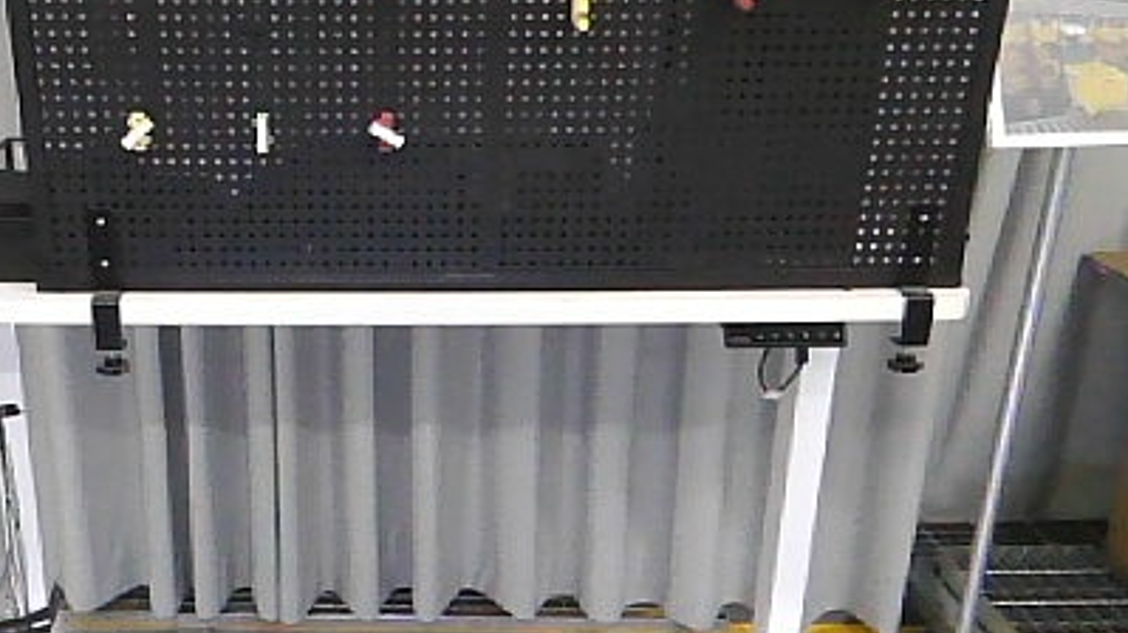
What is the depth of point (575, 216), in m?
1.452
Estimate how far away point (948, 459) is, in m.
2.556
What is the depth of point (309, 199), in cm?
144.1
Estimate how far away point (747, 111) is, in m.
1.447
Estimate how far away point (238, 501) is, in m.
2.405
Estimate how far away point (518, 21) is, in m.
1.365
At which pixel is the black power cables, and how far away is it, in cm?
(18, 603), 190.9 cm
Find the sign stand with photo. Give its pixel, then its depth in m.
(1089, 55), 1.644 m
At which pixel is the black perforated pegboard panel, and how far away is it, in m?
(284, 60), 1.373 m
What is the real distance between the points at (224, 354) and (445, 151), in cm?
93.9
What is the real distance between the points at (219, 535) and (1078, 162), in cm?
152.1
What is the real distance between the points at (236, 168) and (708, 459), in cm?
111.1
